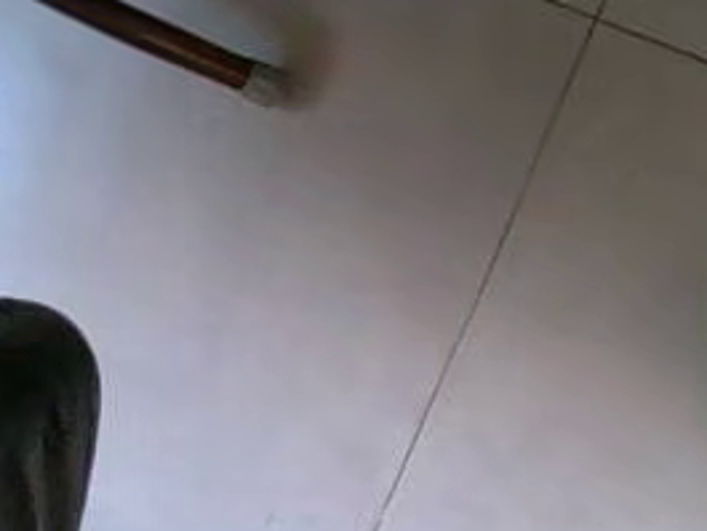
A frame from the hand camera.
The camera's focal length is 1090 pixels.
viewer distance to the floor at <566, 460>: 66.6 cm
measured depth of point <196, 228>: 70.2 cm
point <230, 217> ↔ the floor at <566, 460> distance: 26.1 cm
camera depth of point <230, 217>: 69.5 cm
